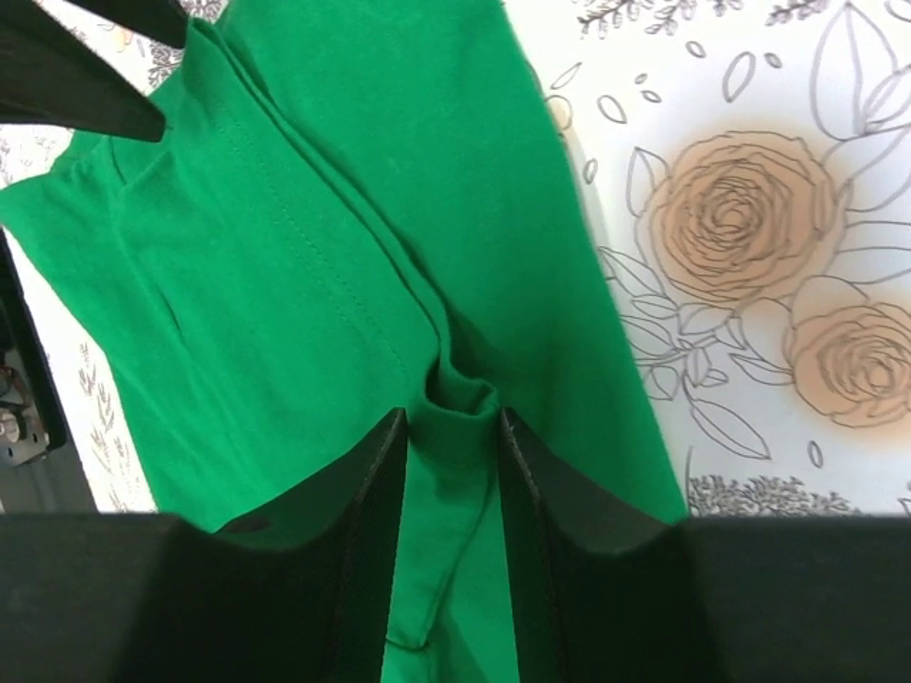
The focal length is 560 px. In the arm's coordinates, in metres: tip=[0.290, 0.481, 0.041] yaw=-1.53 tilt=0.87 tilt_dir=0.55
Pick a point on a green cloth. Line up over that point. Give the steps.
Green cloth: at (346, 241)
Going straight down, the gripper lands at: (450, 419)
Offset right in the image ≈ -0.035 m
Offset up in the image ≈ 0.047 m
Image right, in the arm's axes = (cos(yaw), sin(yaw)) = (cos(-1.53), sin(-1.53)) = (0.041, -0.999)
Image up, in the arm's axes = (-sin(yaw), cos(yaw)) = (0.999, 0.041)
Move = offset right × image right + offset up × image up = -0.035 × (0.041, -0.999) + 0.047 × (0.999, 0.041) = (0.046, 0.037) m
Target = tip + move = (0.290, 0.481) + (0.046, 0.037) = (0.336, 0.518) m
Distance to move = √(0.046² + 0.037²) = 0.059 m
Already lined up (within 0.02 m)? 0.059 ≥ 0.02, so no
